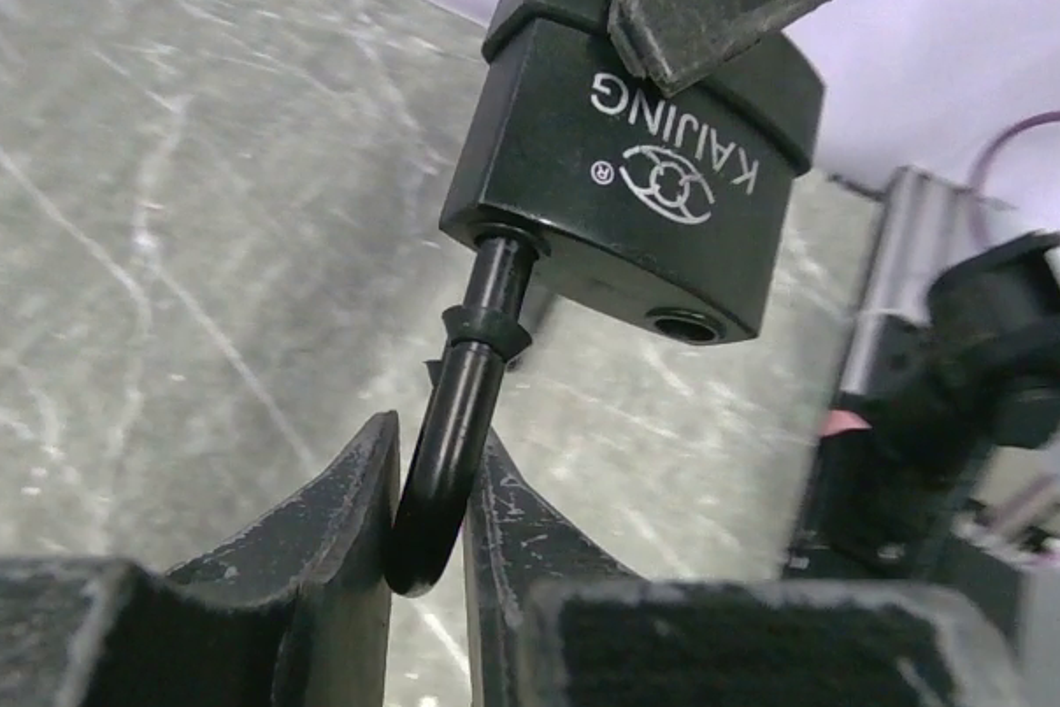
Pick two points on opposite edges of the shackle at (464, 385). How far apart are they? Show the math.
Actual size ≈ 5.6 cm
Edges: (391, 589), (517, 242)
Size in the image = √((517 − 391)² + (589 − 242)²) = 369 px
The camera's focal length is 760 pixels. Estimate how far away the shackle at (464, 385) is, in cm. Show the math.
Distance from the camera = focal length × actual size ÷ size in the image = 760 × 5.6 ÷ 369 = 11.5 cm
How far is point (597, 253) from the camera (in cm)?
10.8
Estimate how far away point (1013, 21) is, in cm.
54.1
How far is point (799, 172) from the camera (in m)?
0.126
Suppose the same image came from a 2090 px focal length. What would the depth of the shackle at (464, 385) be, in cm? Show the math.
Distance from the camera = focal length × actual size ÷ size in the image = 2090 × 5.6 ÷ 369 = 31.7 cm
